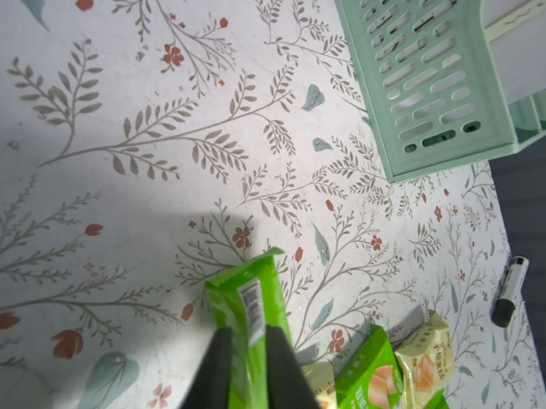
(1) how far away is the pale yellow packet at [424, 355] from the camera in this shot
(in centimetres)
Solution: The camera is 19.4 cm from the pale yellow packet at [424, 355].
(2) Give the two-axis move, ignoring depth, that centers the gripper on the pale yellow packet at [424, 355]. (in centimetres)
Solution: Approximately 15.0 cm to the right and 10.3 cm down.
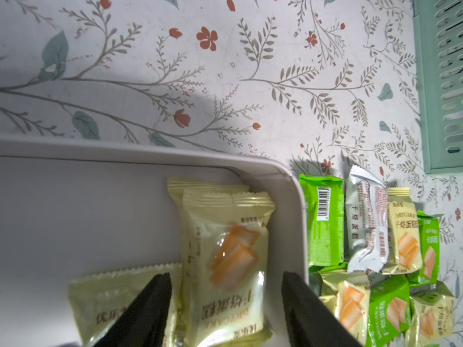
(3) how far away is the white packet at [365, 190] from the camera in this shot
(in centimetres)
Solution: The camera is 17.3 cm from the white packet at [365, 190].
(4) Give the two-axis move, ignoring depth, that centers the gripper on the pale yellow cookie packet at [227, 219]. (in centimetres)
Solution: Approximately 0.2 cm to the right and 2.6 cm up.
